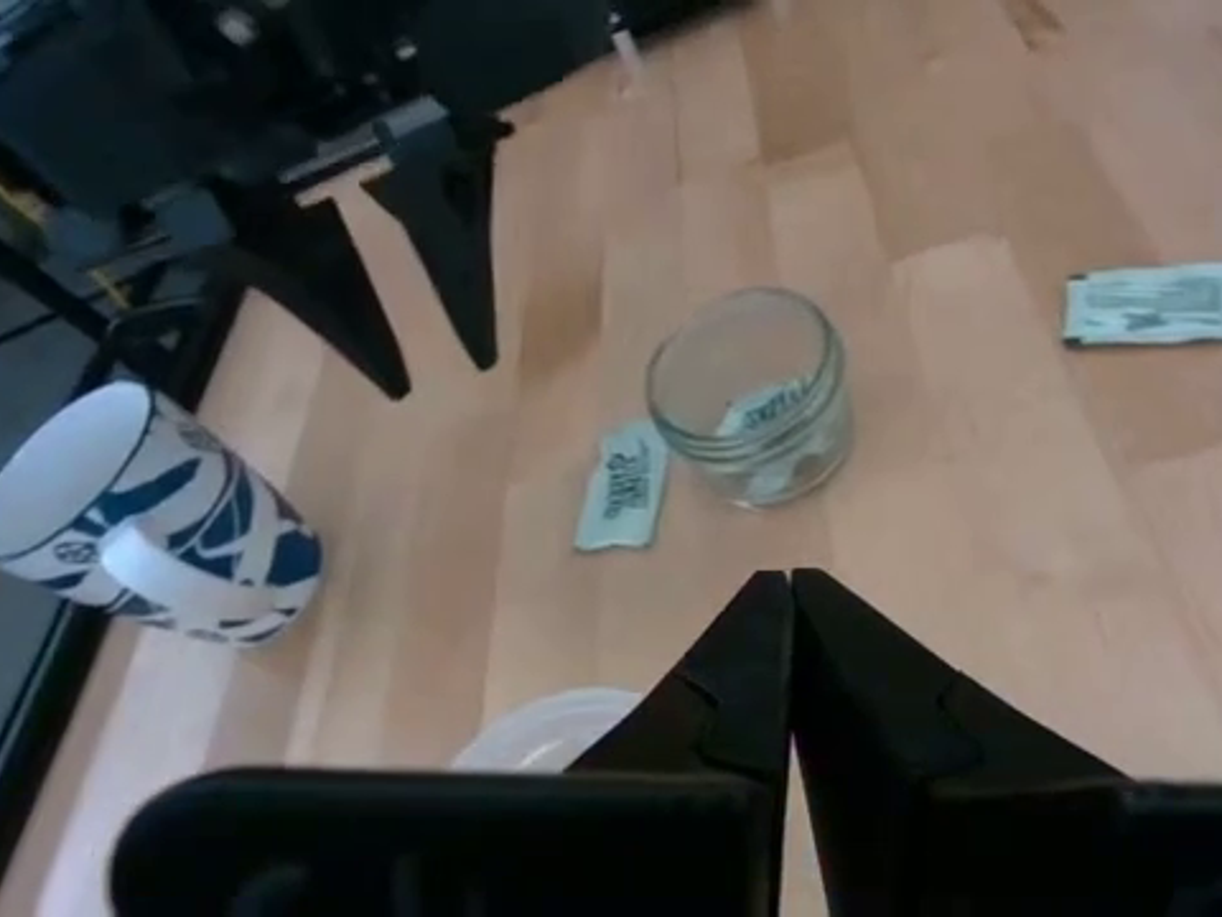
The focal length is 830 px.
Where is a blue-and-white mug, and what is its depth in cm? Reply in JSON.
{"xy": [133, 518], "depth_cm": 30.0}
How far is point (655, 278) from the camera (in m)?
0.417
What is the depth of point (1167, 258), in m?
0.306
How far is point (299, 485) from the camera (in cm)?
43.5
